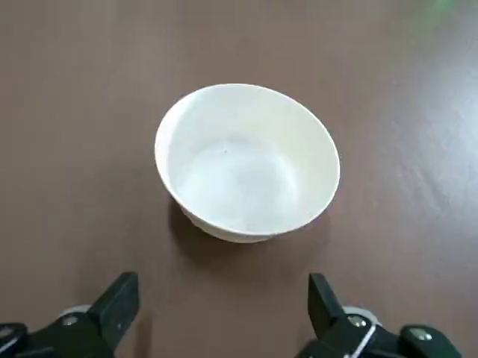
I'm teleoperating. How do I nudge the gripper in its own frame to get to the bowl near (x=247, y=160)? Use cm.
Shift 1.3 centimetres to the right, 5.8 centimetres up and 8.7 centimetres forward.

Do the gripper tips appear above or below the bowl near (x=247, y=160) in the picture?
The gripper tips appear below the bowl near (x=247, y=160) in the picture.

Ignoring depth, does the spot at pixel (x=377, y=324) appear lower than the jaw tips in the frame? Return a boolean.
True.

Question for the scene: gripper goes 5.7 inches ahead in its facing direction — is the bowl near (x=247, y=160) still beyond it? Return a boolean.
False

